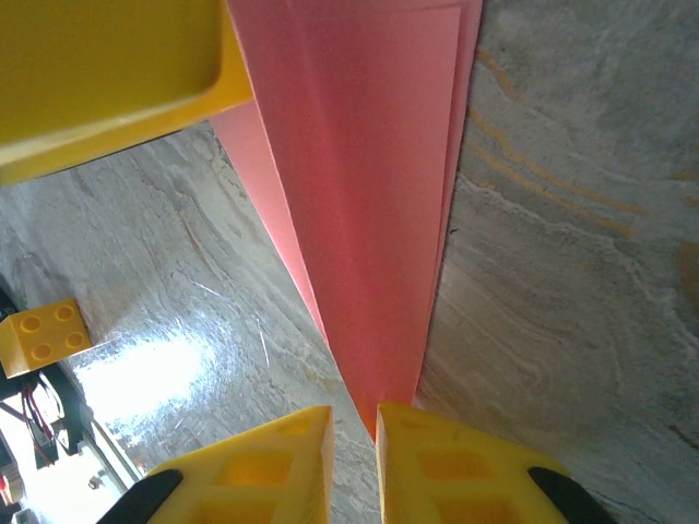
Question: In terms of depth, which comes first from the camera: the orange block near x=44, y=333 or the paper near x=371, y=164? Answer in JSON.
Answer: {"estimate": "paper"}

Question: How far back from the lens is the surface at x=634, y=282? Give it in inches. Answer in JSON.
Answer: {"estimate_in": 2.6}

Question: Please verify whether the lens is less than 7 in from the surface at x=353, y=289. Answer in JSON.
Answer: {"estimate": true}

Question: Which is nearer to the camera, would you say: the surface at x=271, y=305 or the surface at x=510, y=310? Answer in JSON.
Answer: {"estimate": "surface at x=510, y=310"}

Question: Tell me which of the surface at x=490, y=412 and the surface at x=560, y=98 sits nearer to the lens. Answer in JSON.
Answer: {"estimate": "surface at x=560, y=98"}

